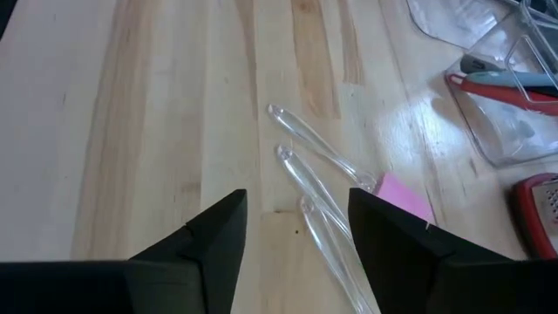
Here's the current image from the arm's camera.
Looking at this photo, what's the depth of the spot at pixel (221, 105)? Roughly 0.24 m.
Looking at this photo, what's the depth of the spot at pixel (217, 77)? Roughly 0.25 m.
Looking at this photo, what's the depth of the spot at pixel (84, 98)? Roughly 0.20 m.
Looking at this photo, what's the depth of the spot at pixel (501, 141)? Roughly 0.37 m.
Looking at this photo, what's the depth of the spot at pixel (330, 244)? Roughly 0.23 m.
Looking at this photo, what's the depth of the spot at pixel (343, 205)? Roughly 0.25 m.
distance camera the spot at pixel (310, 251) Somewhere near 0.22 m.
